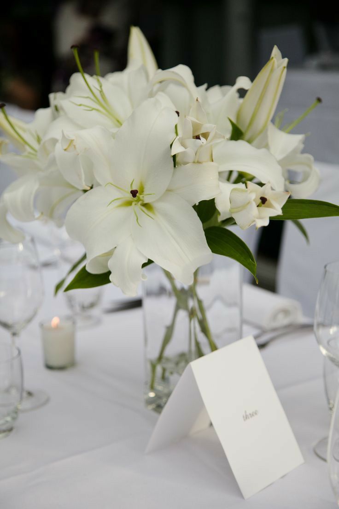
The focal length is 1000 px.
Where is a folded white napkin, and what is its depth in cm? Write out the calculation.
Location: (269, 308)
Edge pixels: (242, 300), (302, 319)
Apparent span = √((302 - 242)² + (319 - 300)²) = 63 px
Real span ≈ 8.5 cm
Distance = focal length · real span / apparent span = 1000 · 8.5 / 63 = 134.9 cm
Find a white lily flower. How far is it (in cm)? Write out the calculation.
Location: (144, 204)
Edge pixels: (132, 294), (160, 103)
Apparent span = √((160 - 132)² + (294 - 103)²) = 193 px
Real span ≈ 18.3 cm
Distance = focal length · real span / apparent span = 1000 · 18.3 / 193 = 94.8 cm
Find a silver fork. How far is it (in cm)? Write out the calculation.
Location: (278, 333)
Edge pixels: (255, 340), (312, 323)
Apparent span = √((312 - 255)² + (340 - 323)²) = 59 px
Real span ≈ 7.8 cm
Distance = focal length · real span / apparent span = 1000 · 7.8 / 59 = 132.2 cm
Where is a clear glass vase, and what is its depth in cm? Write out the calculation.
Location: (187, 322)
Edge pixels: (146, 405), (226, 258)
Apparent span = √((226 - 146)² + (405 - 258)²) = 167 px
Real span ≈ 18.6 cm
Distance = focal length · real span / apparent span = 1000 · 18.6 / 167 = 111.4 cm
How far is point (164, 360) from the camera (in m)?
1.111
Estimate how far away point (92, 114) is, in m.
1.025
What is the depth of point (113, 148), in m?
0.955
